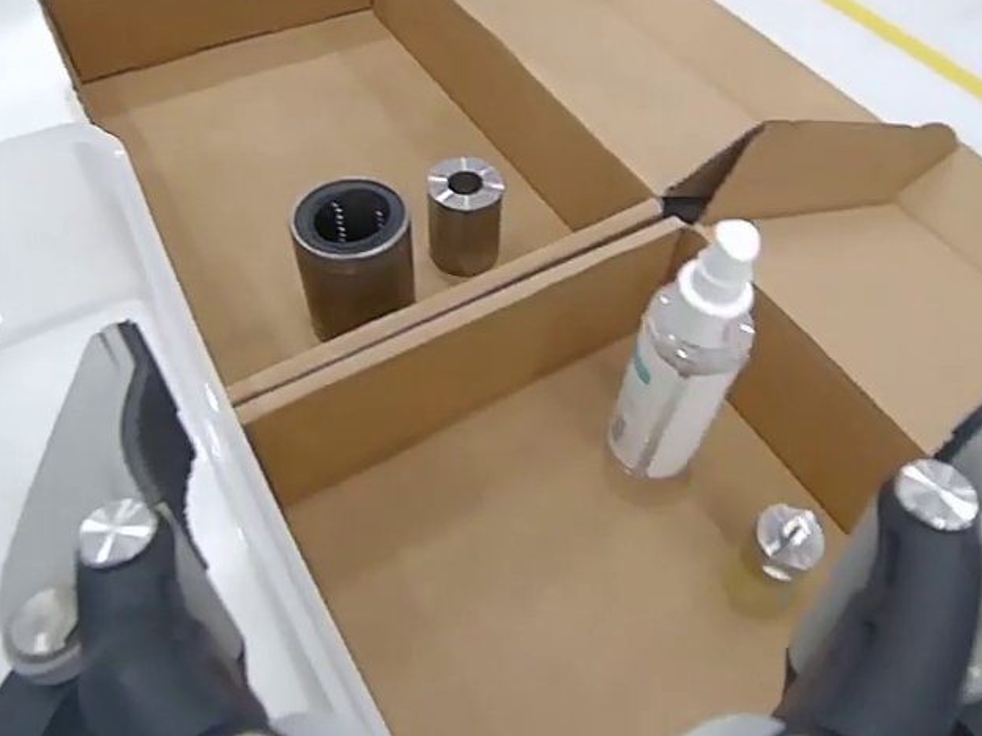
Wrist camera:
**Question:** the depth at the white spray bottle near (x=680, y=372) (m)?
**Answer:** approx. 0.275 m

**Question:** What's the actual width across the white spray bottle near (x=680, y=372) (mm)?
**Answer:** approx. 40 mm

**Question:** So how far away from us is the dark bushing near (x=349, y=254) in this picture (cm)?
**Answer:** approx. 31.7 cm

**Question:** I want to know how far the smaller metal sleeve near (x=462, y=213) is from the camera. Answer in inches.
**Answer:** approx. 14.7 in

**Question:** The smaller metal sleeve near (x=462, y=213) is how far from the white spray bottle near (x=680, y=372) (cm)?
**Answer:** approx. 14.9 cm

